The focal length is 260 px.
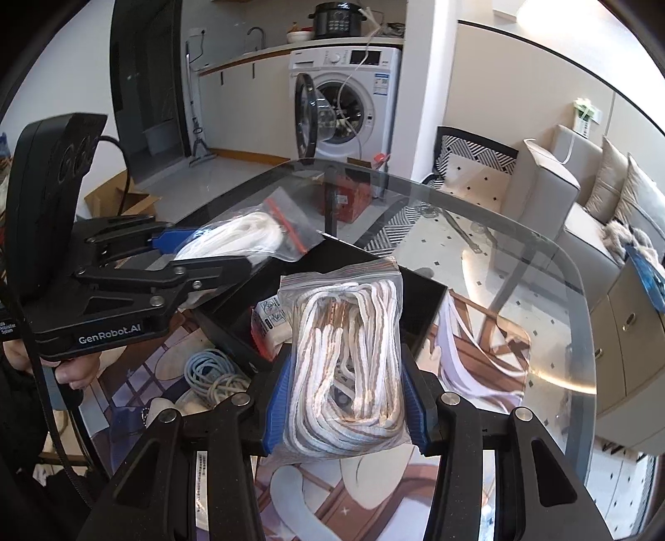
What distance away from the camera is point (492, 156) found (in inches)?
48.52

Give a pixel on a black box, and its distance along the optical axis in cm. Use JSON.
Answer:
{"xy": [420, 300], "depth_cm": 20.0}

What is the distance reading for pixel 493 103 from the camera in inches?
40.10

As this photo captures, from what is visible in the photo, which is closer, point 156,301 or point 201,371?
point 156,301

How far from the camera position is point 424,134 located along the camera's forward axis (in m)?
1.064

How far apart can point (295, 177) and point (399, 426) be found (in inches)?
20.85

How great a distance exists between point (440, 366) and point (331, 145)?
130.1cm

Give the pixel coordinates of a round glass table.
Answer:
[540, 258]

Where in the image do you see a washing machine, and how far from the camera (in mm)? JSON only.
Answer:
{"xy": [349, 104], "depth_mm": 1010}

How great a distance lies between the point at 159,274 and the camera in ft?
0.349

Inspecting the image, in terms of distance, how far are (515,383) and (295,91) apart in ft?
4.796

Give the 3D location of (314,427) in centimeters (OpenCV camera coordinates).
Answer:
(-1.2, 5.3, 8.7)

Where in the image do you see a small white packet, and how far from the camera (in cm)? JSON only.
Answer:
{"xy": [270, 321], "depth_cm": 21.3}

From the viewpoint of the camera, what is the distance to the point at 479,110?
43.28 inches

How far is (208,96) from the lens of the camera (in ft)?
4.796

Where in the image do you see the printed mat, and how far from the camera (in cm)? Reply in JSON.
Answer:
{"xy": [478, 354], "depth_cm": 22.4}

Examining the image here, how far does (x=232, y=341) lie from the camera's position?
0.160 meters

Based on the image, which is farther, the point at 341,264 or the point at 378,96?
the point at 378,96

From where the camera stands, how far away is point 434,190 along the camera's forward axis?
18.84 inches

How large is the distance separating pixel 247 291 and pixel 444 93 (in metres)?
1.537

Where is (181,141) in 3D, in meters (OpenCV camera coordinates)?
(-1.514, -1.363, 1.708)
